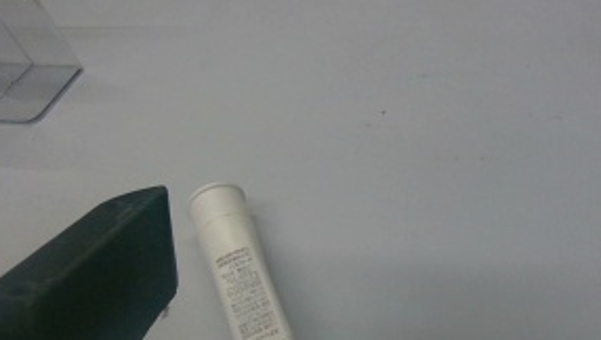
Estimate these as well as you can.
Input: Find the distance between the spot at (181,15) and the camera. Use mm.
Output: 364
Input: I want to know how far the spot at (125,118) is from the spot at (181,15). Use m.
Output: 0.117
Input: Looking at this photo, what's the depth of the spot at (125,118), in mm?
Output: 289
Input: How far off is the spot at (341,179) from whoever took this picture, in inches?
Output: 8.9
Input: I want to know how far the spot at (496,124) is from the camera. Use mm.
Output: 231
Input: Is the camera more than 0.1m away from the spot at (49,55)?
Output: yes
